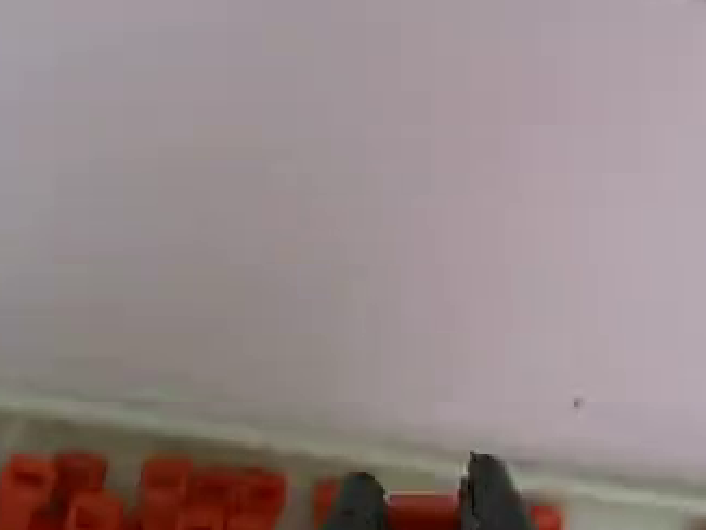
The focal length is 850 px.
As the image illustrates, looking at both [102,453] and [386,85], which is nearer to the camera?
[102,453]

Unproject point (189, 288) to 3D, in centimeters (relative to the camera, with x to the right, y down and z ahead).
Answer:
(-3.5, 0.5, 18.9)

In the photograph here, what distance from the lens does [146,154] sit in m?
0.193

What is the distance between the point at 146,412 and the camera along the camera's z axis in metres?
0.180

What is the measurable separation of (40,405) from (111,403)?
0.047 feet

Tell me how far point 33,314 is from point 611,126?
0.141 metres

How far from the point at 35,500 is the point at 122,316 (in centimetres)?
4.0

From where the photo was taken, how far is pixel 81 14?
0.645 feet

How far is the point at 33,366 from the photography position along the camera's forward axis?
7.18 inches

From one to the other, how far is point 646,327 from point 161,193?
0.384 ft

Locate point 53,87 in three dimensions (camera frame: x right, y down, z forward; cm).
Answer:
(-6.7, -4.0, 19.3)

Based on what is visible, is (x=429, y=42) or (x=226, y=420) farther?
(x=429, y=42)

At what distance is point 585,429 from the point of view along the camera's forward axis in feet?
0.634

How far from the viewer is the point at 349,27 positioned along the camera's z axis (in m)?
0.203

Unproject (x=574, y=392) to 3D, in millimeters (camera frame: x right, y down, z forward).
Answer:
(51, 29, 194)

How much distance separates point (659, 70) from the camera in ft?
0.689

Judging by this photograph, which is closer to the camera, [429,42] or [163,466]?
[163,466]

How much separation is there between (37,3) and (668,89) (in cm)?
15.5

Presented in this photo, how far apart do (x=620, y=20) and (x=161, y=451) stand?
0.152 metres

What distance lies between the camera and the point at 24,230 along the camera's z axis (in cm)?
18.7

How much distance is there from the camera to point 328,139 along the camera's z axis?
7.80 inches
